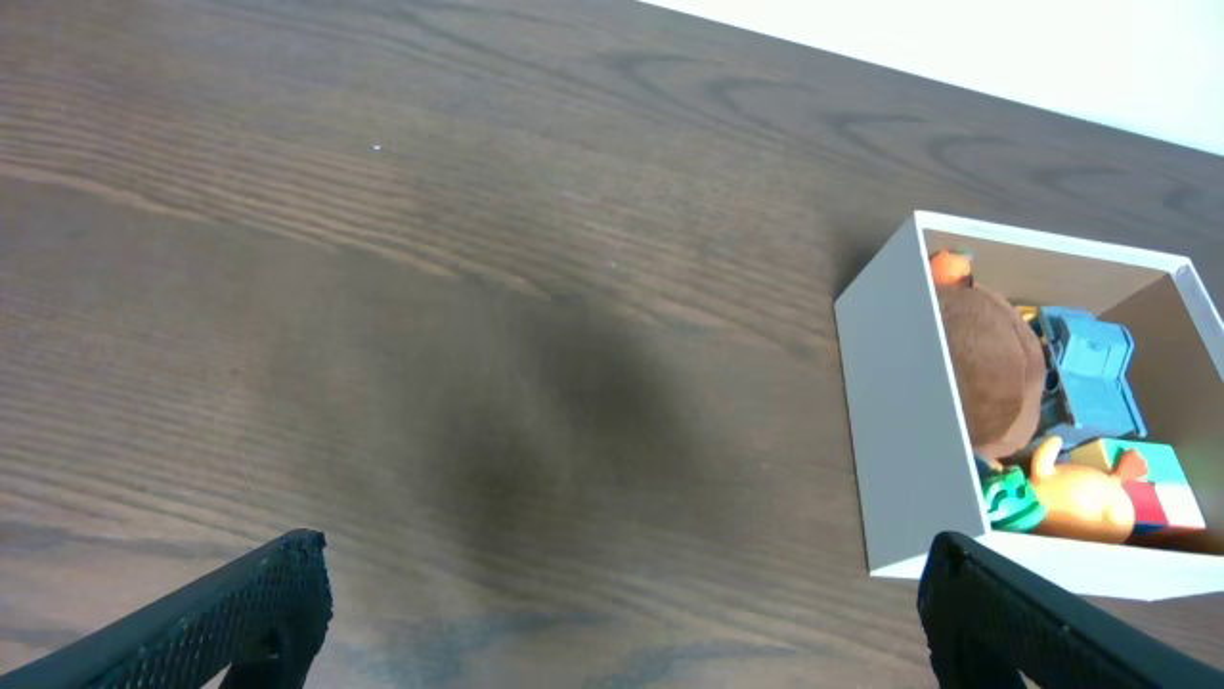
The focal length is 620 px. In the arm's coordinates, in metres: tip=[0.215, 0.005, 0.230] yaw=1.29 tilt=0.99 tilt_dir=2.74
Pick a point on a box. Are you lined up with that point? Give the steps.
Box: pixel (1136, 286)
Spot straight below the gripper: (521, 660)
Gap right in the image ≈ 0.364 m
Gap up in the image ≈ 0.214 m
Image right, in the arm's axes = (cos(yaw), sin(yaw)) = (cos(1.29), sin(1.29)) = (0.277, 0.961)
Image up, in the arm's axes = (-sin(yaw), cos(yaw)) = (-0.961, 0.277)
Move = gap right × image right + gap up × image up = 0.364 × (0.277, 0.961) + 0.214 × (-0.961, 0.277) = (-0.105, 0.409) m
Target = tip + move = (0.215, 0.005) + (-0.105, 0.409) = (0.110, 0.414) m
Length of the move = √((-0.105)² + 0.409²) = 0.422 m
Lined up (within 0.02 m)? 0.422 ≥ 0.02, so no
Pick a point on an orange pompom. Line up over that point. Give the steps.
Orange pompom: pixel (949, 265)
Spot straight below the gripper: (521, 660)
Gap right in the image ≈ 0.231 m
Gap up in the image ≈ 0.212 m
Image right, in the arm's axes = (cos(yaw), sin(yaw)) = (cos(1.29), sin(1.29)) = (0.277, 0.961)
Image up, in the arm's axes = (-sin(yaw), cos(yaw)) = (-0.961, 0.277)
Move = gap right × image right + gap up × image up = 0.231 × (0.277, 0.961) + 0.212 × (-0.961, 0.277) = (-0.140, 0.281) m
Target = tip + move = (0.215, 0.005) + (-0.140, 0.281) = (0.075, 0.286) m
Length of the move = √((-0.140)² + 0.281²) = 0.314 m
Lined up before the move (within 0.02 m)? 0.314 ≥ 0.02, so no
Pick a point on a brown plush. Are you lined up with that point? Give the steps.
Brown plush: pixel (991, 337)
Spot straight below the gripper: (521, 660)
Gap right in the image ≈ 0.229 m
Gap up in the image ≈ 0.152 m
Image right, in the arm's axes = (cos(yaw), sin(yaw)) = (cos(1.29), sin(1.29)) = (0.277, 0.961)
Image up, in the arm's axes = (-sin(yaw), cos(yaw)) = (-0.961, 0.277)
Move = gap right × image right + gap up × image up = 0.229 × (0.277, 0.961) + 0.152 × (-0.961, 0.277) = (-0.083, 0.262) m
Target = tip + move = (0.215, 0.005) + (-0.083, 0.262) = (0.132, 0.267) m
Length of the move = √((-0.083)² + 0.262²) = 0.275 m
Lined up (within 0.02 m)? 0.275 ≥ 0.02, so no
